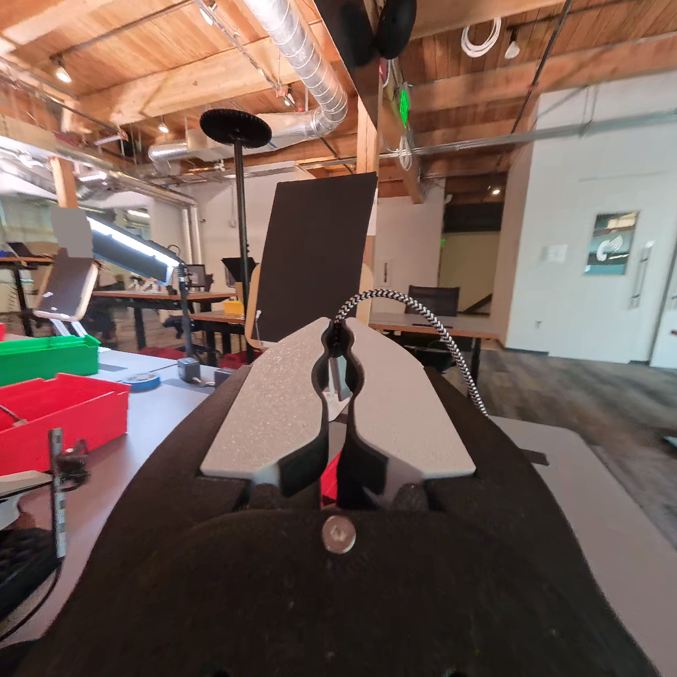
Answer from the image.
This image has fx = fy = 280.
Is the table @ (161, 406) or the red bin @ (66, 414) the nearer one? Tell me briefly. The red bin sits closer.
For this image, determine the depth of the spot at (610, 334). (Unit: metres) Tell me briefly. Depth: 3.85m.
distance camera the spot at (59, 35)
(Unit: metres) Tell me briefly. I'd say 2.93m.
